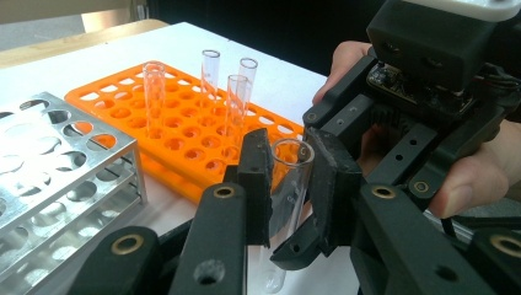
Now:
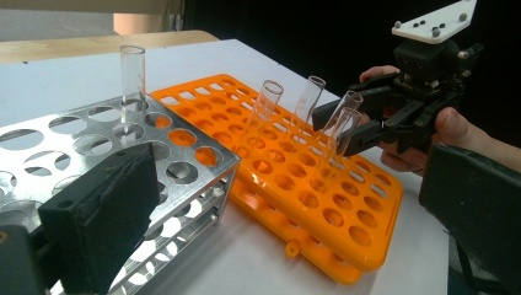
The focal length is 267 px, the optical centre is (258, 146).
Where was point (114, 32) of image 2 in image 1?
[83, 32]
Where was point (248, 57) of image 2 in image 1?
[197, 38]
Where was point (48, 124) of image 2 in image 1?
out of view
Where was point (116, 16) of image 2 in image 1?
[84, 17]
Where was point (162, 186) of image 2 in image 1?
[46, 174]
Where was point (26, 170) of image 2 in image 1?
out of view
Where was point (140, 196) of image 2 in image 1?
on the gripper
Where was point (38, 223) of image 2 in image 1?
out of view
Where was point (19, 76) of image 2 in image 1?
out of view
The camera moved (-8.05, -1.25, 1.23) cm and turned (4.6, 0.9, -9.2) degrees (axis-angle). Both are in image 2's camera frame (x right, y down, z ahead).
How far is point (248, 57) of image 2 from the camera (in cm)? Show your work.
Same point in image 1: (197, 38)
Lens distortion: small
Without the rotation = (197, 38) rotated by (-4.6, -0.9, 9.2) degrees = (210, 53)
Shift in x = 210 − 248 = -38 px
Pixels from centre = 210 − 258 = -48 px
Depth = (focal length × move right − pixels from centre × move ahead) / shift = (267 × (-8.05) − (-48) × 1.23) / (-38) = (-2149.35 − (-59.04)) / (-38) = -2090.31 / (-38) = 55.0 cm
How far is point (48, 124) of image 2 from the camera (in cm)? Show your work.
Same point in image 1: out of view, so can't triangulate
Estimated depth ≈ 15.1 cm
